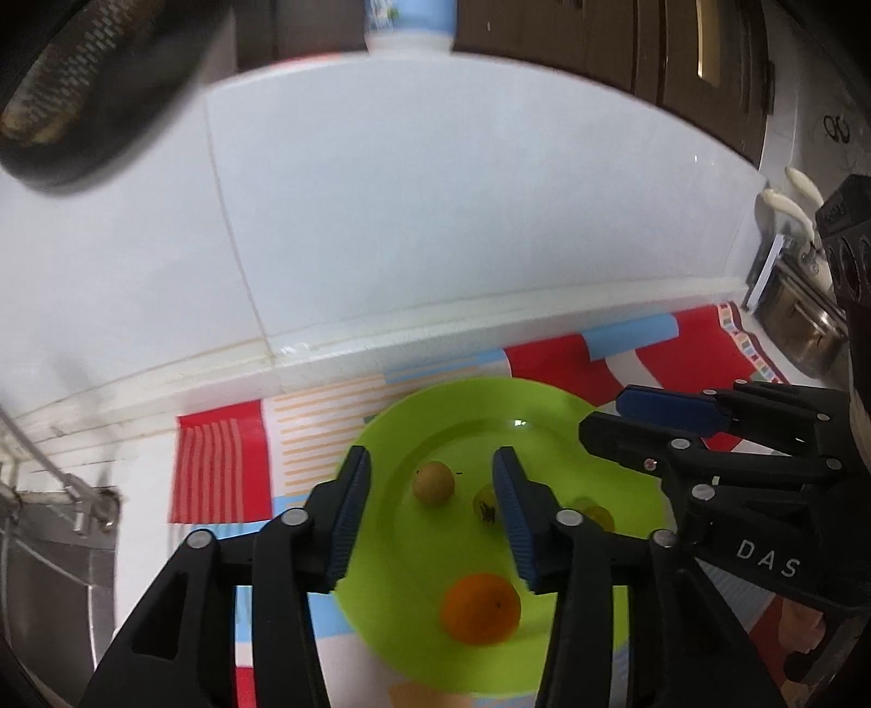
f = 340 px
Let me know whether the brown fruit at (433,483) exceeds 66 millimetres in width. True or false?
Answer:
false
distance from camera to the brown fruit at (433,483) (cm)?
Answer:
18.9 centimetres, roughly.
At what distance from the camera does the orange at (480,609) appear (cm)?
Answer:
The depth is 12.6 centimetres.
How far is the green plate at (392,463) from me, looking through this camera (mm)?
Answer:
I'd say 211 millimetres.
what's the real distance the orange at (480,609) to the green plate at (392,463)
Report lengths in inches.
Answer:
roughly 4.3 inches
